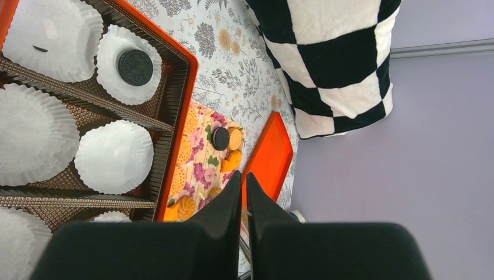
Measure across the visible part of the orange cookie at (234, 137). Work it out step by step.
True span ≈ 4.7 cm
Opposite edges: (234, 150), (235, 128)
Span in the image = √((235 − 234)² + (150 − 128)²) = 22 px
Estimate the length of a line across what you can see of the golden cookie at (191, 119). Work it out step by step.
True span ≈ 4.2 cm
Opposite edges: (189, 134), (194, 110)
Span in the image = √((194 − 189)² + (134 − 110)²) = 25 px
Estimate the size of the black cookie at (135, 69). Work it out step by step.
True span ≈ 4.6 cm
Opposite edges: (135, 49), (135, 86)
Span in the image = 86 − 49 = 37 px
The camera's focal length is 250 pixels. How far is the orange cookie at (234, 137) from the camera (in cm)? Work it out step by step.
Depth = focal length × true span ÷ span in the image = 250 × 4.7 ÷ 22 = 53.4 cm
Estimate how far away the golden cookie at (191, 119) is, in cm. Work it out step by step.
Depth = focal length × true span ÷ span in the image = 250 × 4.2 ÷ 25 = 42.0 cm
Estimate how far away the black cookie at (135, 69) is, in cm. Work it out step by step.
Depth = focal length × true span ÷ span in the image = 250 × 4.6 ÷ 37 = 31.1 cm
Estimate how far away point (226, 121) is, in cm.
51.1
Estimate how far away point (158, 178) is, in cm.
33.9
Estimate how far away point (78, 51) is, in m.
0.272
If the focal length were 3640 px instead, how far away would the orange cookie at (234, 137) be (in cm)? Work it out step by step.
Depth = focal length × true span ÷ span in the image = 3640 × 4.7 ÷ 22 = 777.6 cm
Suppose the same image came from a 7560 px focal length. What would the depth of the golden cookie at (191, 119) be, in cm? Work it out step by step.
Depth = focal length × true span ÷ span in the image = 7560 × 4.2 ÷ 25 = 1270.1 cm
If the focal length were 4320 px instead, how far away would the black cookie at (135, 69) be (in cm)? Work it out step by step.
Depth = focal length × true span ÷ span in the image = 4320 × 4.6 ÷ 37 = 537.1 cm
